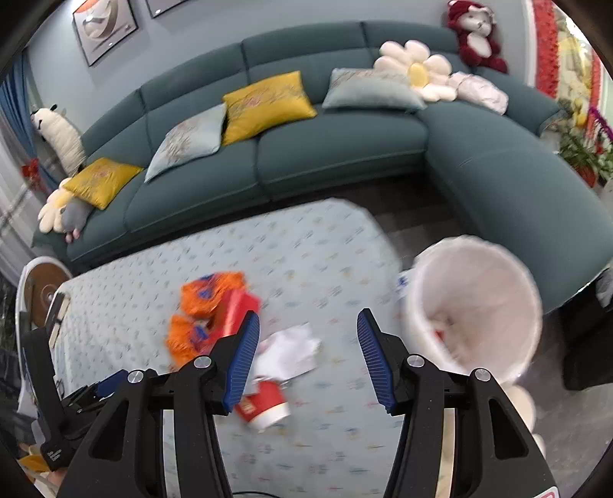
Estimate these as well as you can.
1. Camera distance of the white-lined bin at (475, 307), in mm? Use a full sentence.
The depth of the white-lined bin at (475, 307) is 409 millimeters.
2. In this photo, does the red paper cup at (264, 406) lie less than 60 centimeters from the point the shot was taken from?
Yes.
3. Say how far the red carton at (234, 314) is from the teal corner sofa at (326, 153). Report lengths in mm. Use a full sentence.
Measured point to point, the red carton at (234, 314) and the teal corner sofa at (326, 153) are 697 millimeters apart.
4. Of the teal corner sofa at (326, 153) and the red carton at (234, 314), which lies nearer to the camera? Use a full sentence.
Checking the teal corner sofa at (326, 153) against the red carton at (234, 314), the one with less depth is the red carton.
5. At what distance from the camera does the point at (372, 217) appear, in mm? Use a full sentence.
The point at (372, 217) sits 1055 millimeters from the camera.
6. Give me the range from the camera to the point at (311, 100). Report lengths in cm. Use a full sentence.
The point at (311, 100) is at a depth of 105.3 centimeters.
